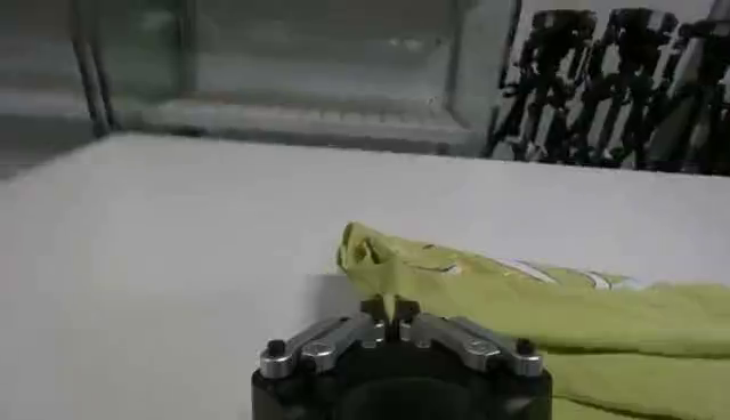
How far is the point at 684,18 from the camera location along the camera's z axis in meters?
1.473

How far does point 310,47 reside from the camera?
4.183 ft

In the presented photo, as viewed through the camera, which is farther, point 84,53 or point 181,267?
point 84,53

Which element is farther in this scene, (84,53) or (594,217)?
(84,53)

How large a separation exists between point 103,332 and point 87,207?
200mm

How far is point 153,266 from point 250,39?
1.168 meters

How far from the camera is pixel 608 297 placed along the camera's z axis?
0.917 feet

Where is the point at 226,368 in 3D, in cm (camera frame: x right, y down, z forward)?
(-8.0, 8.8, 21.5)

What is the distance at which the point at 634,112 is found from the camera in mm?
1265

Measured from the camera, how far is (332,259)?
0.323 metres

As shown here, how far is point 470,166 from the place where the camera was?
582mm

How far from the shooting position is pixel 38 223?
341mm

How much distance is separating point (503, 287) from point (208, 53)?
132.4 cm

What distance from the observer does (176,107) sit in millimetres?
1036

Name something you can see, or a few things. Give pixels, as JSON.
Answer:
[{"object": "T-shirt", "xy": [548, 314]}]

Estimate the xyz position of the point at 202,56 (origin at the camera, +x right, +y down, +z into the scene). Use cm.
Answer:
(-55.7, -53.8, 127.2)

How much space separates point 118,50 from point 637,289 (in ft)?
3.719

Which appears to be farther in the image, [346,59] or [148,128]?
[346,59]
